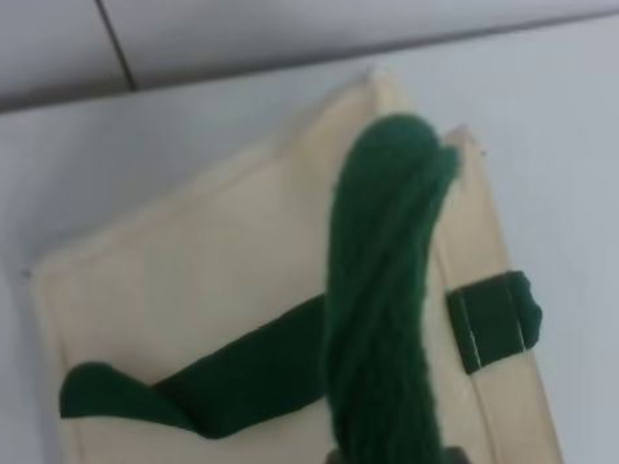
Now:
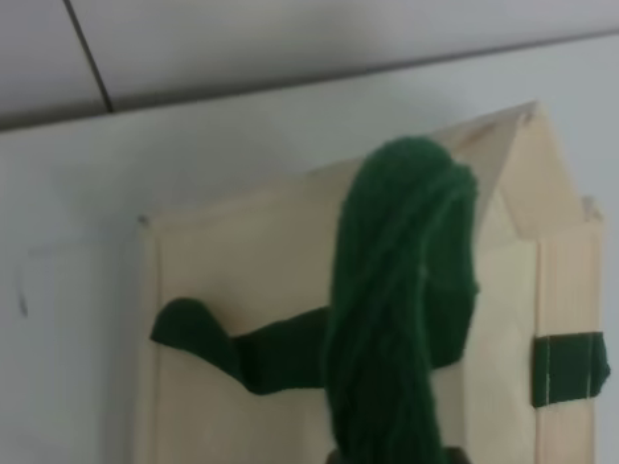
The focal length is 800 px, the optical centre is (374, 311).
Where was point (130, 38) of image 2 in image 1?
[148, 20]
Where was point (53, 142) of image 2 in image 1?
[70, 127]
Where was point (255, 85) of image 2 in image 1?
[278, 68]
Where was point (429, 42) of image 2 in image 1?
[458, 24]
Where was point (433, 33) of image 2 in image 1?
[462, 14]
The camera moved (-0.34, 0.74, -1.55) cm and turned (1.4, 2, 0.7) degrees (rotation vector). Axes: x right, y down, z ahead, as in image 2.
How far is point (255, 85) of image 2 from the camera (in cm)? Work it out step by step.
Same point in image 1: (278, 68)
Lens distortion: small
With the camera's turn undone = (278, 68) rotated by (-1.4, -2, -0.7) degrees = (247, 89)
Shift in x = 247 - 255 = -8 px, too small to triangulate
Depth by eye ~ 53.4 cm
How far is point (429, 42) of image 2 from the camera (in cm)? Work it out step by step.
Same point in image 1: (458, 24)
Lens distortion: small
With the camera's turn undone = (458, 24) rotated by (-1.4, -2, -0.7) degrees = (426, 46)
Shift in y = 46 - 42 = 4 px, too small to triangulate
Depth by eye ~ 52.5 cm
